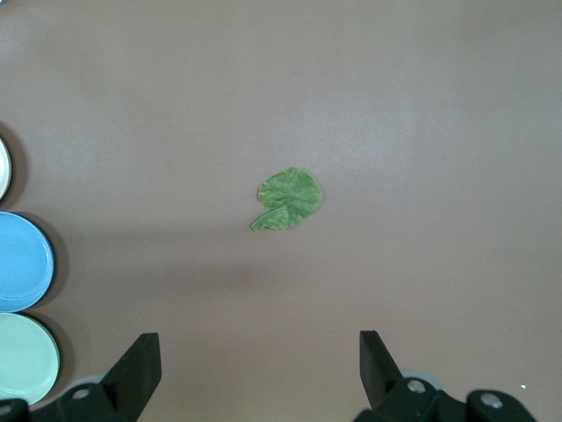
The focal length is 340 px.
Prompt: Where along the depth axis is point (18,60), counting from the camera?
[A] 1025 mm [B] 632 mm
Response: B

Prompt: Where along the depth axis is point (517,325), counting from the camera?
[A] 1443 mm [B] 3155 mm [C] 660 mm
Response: C

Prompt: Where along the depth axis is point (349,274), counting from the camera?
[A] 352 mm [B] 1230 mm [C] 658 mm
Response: C

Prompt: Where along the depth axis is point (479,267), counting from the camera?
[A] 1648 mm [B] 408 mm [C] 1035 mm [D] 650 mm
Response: D

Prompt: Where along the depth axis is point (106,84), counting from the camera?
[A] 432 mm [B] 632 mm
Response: B

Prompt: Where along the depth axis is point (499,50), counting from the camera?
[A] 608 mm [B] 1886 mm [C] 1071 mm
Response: A

